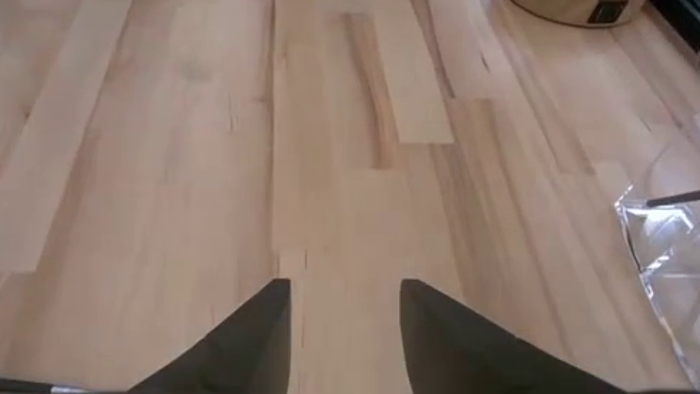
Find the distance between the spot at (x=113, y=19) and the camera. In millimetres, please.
The camera is 408mm from the spot at (x=113, y=19).
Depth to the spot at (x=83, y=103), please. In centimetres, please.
About 33.7cm.
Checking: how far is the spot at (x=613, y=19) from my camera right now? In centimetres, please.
It's 46.6cm away.
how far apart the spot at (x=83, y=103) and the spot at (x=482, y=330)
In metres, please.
That's roughly 0.356m.
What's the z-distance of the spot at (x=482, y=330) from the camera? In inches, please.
3.1in or so.
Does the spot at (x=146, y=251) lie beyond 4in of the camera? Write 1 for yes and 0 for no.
1
